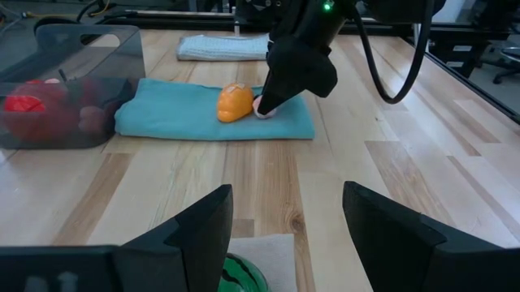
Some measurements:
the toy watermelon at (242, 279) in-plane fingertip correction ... Left 1.9 cm; down 4.4 cm.
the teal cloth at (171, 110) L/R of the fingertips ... Left.
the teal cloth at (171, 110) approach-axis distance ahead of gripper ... 23.3 cm.
